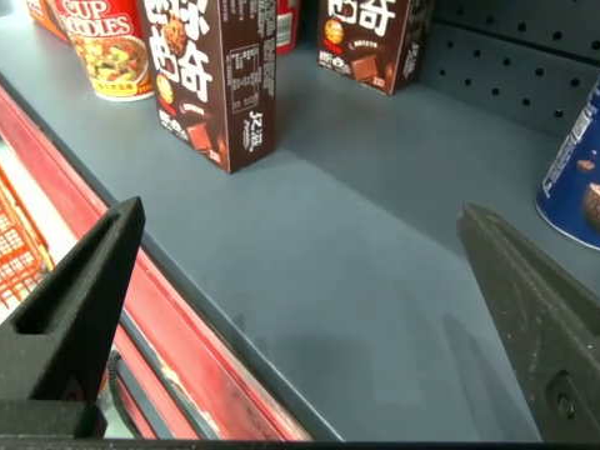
> From where the camera stands, is the spot at pixel (463, 140) or the spot at pixel (95, 276) closer? Tell me briefly.
The spot at pixel (95, 276).
> What distance separates the spot at pixel (563, 361) from the camera? Answer in a sentence.
I'd estimate 8.2 centimeters.
> hey which is further back, the spot at pixel (269, 330) or the spot at pixel (573, 143)
Tell me briefly.
Farther: the spot at pixel (573, 143)
> i need the depth for the spot at pixel (514, 271)
Tell me briefly.
About 9.8 centimeters from the camera.
> how far is it the spot at pixel (155, 251) to the spot at pixel (514, 271)
Tell me briefly.
~19.2 centimeters
